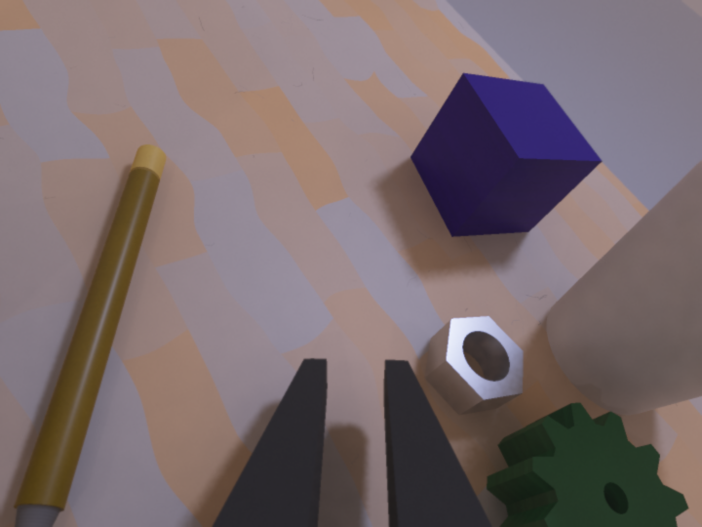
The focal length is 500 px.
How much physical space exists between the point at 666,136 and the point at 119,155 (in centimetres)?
246.2

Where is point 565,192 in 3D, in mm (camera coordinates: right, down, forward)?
(85, -28, 196)

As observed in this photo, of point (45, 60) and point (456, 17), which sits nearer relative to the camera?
point (45, 60)

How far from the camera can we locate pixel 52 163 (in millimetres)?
148

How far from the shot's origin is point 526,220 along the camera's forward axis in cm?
20.6

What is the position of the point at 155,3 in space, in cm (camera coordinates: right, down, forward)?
(-8.3, -11.0, 21.1)

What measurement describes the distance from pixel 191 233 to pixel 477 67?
8.35 inches

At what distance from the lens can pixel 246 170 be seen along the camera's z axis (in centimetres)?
17.6

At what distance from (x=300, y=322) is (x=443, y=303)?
0.054 metres

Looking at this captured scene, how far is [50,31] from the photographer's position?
17.9cm

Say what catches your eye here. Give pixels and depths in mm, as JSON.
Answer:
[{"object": "gear", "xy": [582, 475], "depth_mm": 129}, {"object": "pen", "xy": [89, 350], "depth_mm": 113}, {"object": "cube", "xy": [500, 156], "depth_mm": 171}, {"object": "nut", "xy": [487, 355], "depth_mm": 160}]

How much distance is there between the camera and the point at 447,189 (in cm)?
19.6

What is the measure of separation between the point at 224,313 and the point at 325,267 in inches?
1.49

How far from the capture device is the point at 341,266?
16.7 cm

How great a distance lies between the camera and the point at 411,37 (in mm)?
281

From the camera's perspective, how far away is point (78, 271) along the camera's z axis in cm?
13.2

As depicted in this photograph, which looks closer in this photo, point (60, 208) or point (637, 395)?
point (60, 208)

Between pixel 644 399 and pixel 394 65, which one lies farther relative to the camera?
pixel 394 65
